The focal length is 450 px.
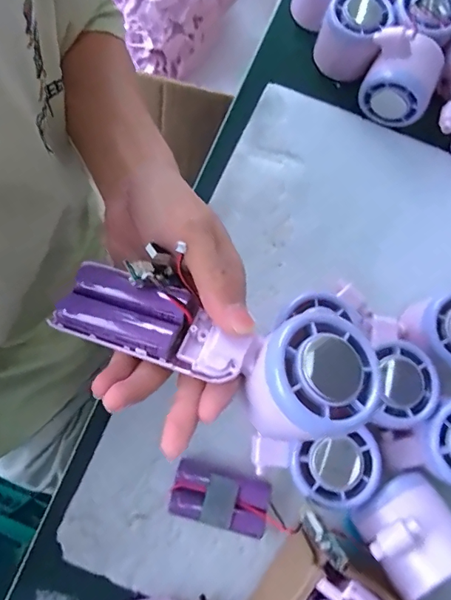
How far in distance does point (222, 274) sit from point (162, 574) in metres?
0.22

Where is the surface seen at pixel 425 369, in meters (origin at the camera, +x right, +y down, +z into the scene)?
(0.130, 0.044, 0.301)

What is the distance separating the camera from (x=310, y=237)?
36.7 centimetres

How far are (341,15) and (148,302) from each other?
303mm

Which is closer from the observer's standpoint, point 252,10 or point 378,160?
point 378,160

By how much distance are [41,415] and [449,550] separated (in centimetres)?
34.2

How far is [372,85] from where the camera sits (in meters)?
0.38

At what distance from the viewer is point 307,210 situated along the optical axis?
0.37 meters

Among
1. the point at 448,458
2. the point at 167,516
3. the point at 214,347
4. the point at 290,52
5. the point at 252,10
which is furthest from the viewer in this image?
the point at 252,10

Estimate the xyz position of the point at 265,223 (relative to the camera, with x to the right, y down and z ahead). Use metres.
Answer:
(0.033, -0.065, 0.377)

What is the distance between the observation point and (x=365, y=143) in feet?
1.28

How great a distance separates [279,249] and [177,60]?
385 millimetres

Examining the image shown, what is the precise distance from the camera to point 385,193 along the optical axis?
14.80 inches

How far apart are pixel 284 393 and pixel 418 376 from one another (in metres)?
0.14

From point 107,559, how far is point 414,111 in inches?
16.41

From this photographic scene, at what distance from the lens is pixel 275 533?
0.32 m

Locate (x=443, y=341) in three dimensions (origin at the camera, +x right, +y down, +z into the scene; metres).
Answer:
(0.143, 0.027, 0.305)

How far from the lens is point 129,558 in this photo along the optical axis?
12.45 inches

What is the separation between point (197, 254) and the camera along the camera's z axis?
22.3cm

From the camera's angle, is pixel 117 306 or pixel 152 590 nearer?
pixel 117 306

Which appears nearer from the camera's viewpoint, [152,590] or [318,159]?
[152,590]

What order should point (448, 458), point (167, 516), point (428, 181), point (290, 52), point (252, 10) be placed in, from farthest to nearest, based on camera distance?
point (252, 10)
point (290, 52)
point (428, 181)
point (167, 516)
point (448, 458)

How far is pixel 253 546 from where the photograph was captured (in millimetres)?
322
